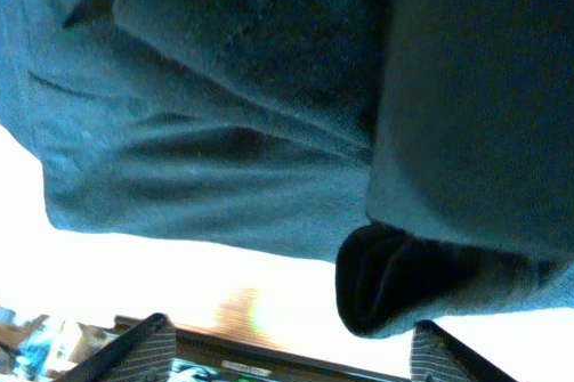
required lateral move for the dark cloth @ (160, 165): Left
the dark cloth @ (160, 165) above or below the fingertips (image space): Above
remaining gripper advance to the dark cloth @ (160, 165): 7.9cm
